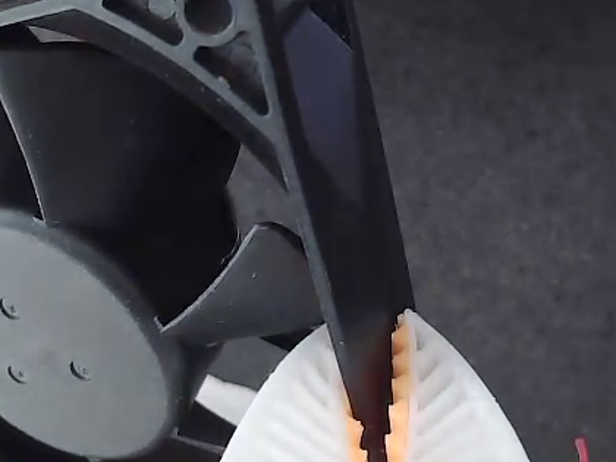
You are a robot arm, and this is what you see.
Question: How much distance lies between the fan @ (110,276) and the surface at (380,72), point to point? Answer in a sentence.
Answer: My estimate is 16.4 centimeters.

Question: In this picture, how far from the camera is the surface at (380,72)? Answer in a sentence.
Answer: Its depth is about 26.4 centimeters.

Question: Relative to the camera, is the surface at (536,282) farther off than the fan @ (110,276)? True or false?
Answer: true

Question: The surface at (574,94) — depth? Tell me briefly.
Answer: 23.5 centimeters, roughly.

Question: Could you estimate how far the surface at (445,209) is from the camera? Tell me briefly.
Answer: Looks like 26.7 centimeters.

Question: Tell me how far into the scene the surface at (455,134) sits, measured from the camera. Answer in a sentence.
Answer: It's about 25.8 centimeters away.

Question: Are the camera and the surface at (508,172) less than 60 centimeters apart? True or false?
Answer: true

